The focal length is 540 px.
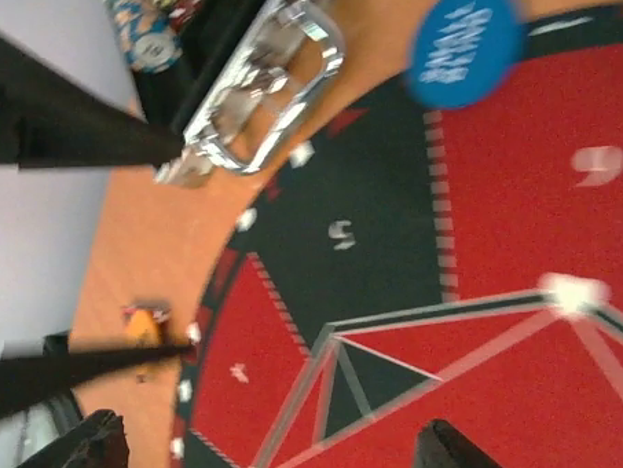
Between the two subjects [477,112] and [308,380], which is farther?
[308,380]

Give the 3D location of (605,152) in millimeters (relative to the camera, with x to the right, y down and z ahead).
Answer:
(95, -26, 182)

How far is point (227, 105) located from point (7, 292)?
0.40 meters

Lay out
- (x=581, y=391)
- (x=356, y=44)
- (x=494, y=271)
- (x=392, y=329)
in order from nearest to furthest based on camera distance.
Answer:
(x=581, y=391), (x=494, y=271), (x=392, y=329), (x=356, y=44)

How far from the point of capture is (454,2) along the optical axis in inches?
9.01

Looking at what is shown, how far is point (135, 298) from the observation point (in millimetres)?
440

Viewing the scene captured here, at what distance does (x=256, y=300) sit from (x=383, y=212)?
0.10 m

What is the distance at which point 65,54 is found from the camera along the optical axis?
1.571 feet

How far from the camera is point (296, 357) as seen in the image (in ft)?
0.93

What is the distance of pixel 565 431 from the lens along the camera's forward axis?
18.4 centimetres

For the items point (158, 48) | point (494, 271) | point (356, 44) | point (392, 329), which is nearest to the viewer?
point (494, 271)

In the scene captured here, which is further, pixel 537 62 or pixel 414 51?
pixel 414 51

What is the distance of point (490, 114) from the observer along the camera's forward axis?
213 mm

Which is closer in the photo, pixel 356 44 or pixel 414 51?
pixel 414 51

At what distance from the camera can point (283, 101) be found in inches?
12.14

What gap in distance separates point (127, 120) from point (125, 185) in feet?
0.99

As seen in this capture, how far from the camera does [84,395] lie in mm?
512

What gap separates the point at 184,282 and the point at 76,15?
275 millimetres

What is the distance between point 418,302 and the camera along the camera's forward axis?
0.23 meters

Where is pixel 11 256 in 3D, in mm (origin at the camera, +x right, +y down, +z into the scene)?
(-317, 24, 544)

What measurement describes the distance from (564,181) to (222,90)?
0.616 ft

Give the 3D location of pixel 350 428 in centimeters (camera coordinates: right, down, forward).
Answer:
(1.8, 9.2, 25.4)

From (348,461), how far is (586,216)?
151 mm
